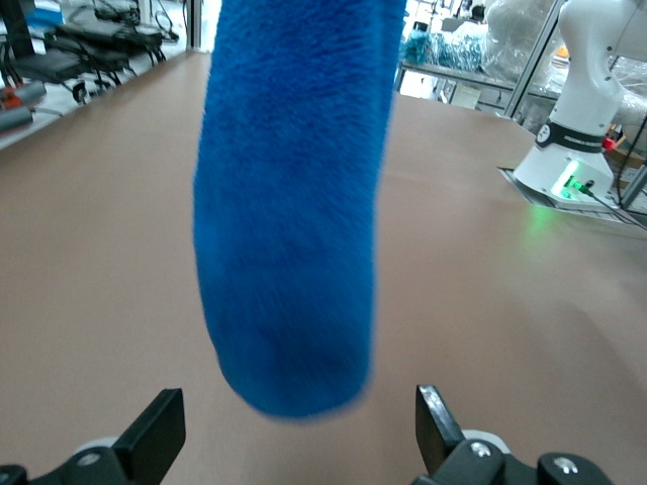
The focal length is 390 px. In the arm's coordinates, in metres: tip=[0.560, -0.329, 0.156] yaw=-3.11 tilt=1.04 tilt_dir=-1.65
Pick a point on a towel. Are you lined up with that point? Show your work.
Towel: pixel (293, 202)
Going straight down, the gripper lands at: (302, 394)
Error right in the picture ≈ -0.014 m
Error up in the picture ≈ 0.023 m
Picture right, in the arm's axes = (cos(yaw), sin(yaw)) = (cos(-3.11), sin(-3.11)) = (-1.000, -0.032)
Picture up, in the arm's axes = (-sin(yaw), cos(yaw)) = (0.032, -1.000)
Move = error right × picture right + error up × picture up = -0.014 × (-1.000, -0.032) + 0.023 × (0.032, -1.000) = (0.015, -0.023) m
Goal = tip + move = (0.560, -0.329) + (0.015, -0.023) = (0.575, -0.352) m
Distance to move = √(0.015² + (-0.023)²) = 0.027 m
Lined up (within 0.02 m)? 0.027 ≥ 0.02, so no
